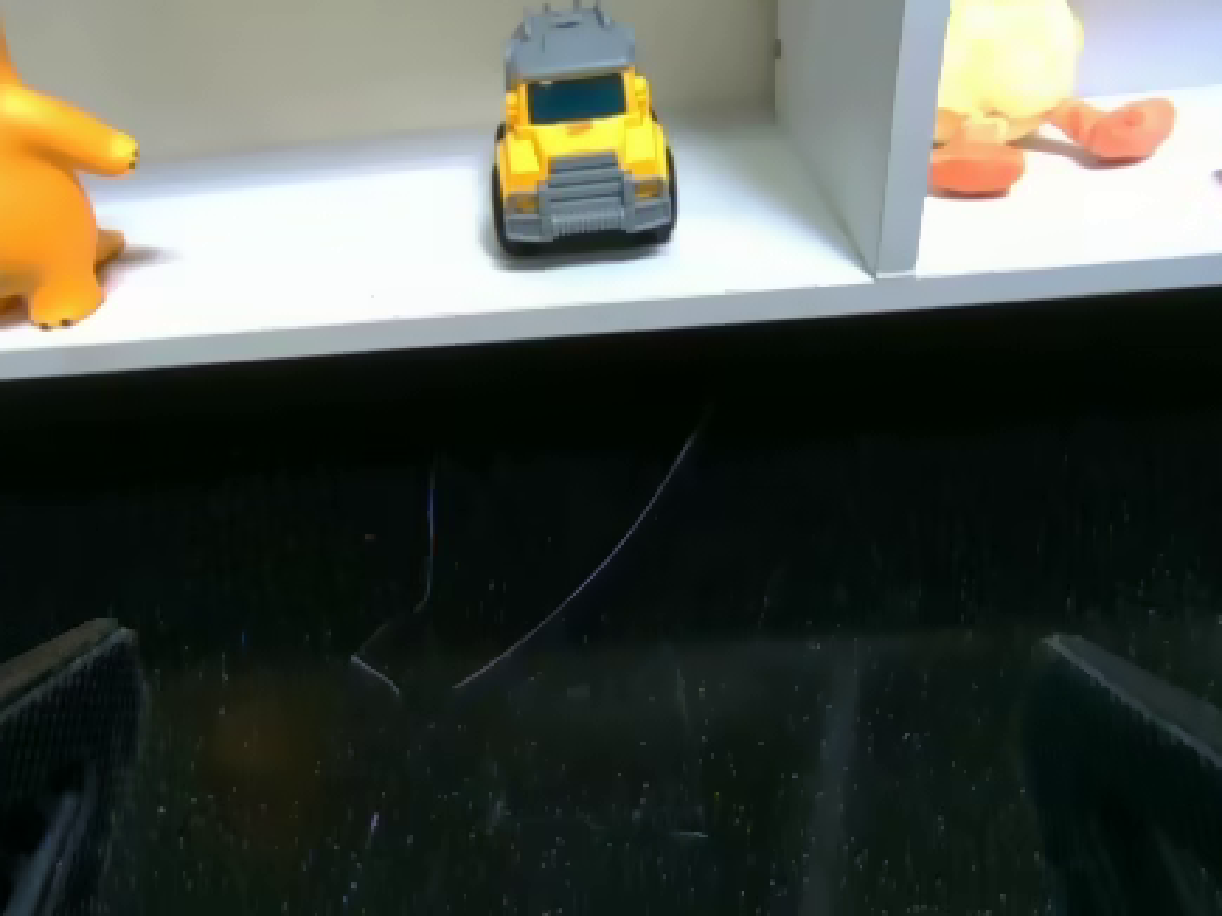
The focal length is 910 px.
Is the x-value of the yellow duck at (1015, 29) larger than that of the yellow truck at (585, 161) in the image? yes
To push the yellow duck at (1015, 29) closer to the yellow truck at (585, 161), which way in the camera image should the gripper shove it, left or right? left
